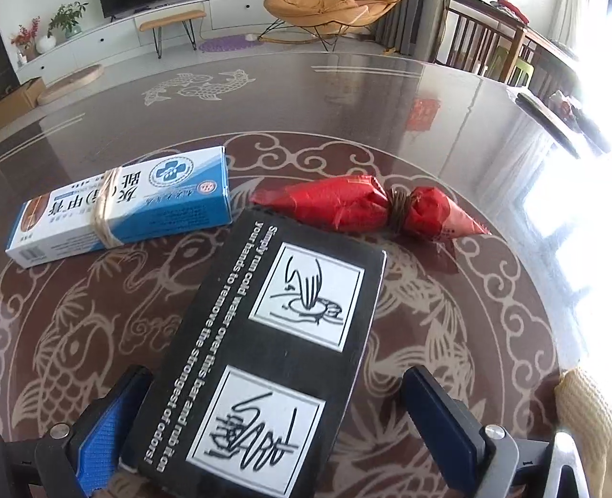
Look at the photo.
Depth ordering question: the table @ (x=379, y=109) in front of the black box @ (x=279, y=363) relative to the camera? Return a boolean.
false
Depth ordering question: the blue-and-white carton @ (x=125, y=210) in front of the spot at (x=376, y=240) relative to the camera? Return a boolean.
true
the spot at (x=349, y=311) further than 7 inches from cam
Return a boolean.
false
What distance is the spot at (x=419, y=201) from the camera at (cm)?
14.9 centimeters
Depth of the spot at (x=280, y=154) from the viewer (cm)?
19.1 centimeters
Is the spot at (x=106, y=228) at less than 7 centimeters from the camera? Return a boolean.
false
